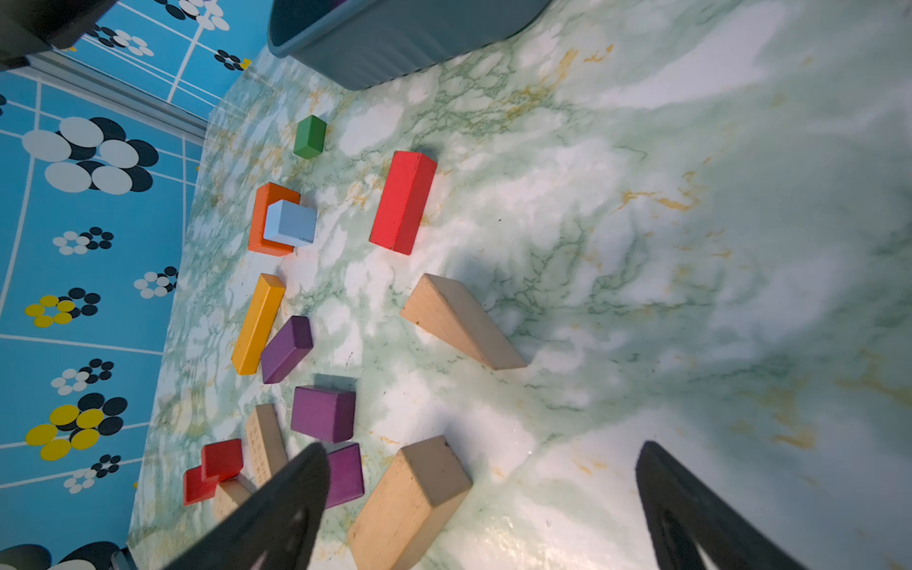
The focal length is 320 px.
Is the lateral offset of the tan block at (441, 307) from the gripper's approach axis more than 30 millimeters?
no
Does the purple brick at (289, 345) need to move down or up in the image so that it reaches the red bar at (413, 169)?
up
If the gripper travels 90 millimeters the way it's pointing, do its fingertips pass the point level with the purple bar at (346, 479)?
yes
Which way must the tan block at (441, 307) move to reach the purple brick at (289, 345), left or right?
left
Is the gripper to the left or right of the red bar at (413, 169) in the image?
right
